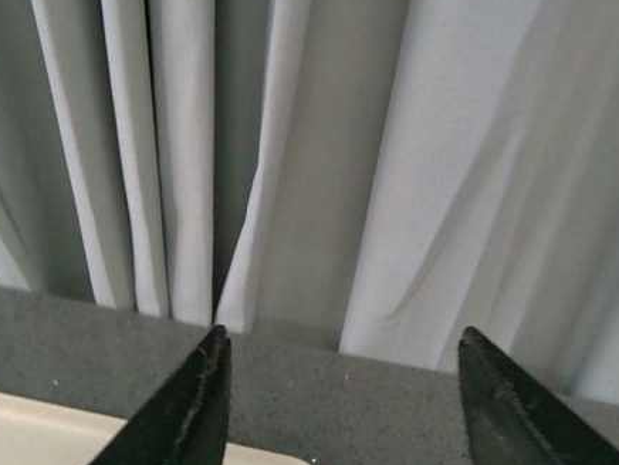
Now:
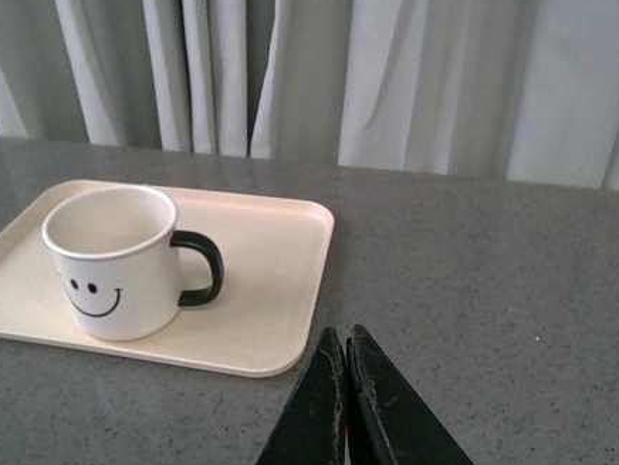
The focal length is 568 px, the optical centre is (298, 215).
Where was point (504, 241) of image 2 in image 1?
out of view
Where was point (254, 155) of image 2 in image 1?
[222, 325]
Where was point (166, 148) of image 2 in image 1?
[100, 302]
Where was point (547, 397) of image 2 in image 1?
out of view
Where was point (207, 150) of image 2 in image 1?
[156, 312]
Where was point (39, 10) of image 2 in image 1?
out of view
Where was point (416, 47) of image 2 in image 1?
[479, 235]
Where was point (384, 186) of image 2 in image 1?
[408, 405]
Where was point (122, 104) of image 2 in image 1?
[38, 238]
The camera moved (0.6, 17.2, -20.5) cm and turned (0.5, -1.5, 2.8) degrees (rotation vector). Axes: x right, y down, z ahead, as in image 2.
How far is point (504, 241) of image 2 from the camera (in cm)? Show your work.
Same point in image 1: out of view, so can't triangulate
Depth by eye ~ 53.7 cm
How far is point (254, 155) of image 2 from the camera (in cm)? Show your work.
Same point in image 1: (222, 325)
Lens distortion: small
Corrected for the turn = (222, 325) rotated by (-0.5, 1.5, -2.8) degrees = (243, 333)
Shift in y = 333 - 155 = 178 px
Pixels from centre = 333 - 215 = 118 px
Depth = (focal length * move down - pixels from centre * move ahead) / shift = (568 * 17.2 - 118 * (-20.5)) / 178 = (9769.6 - (-2419)) / 178 = 12188.6 / 178 = 68.5 cm
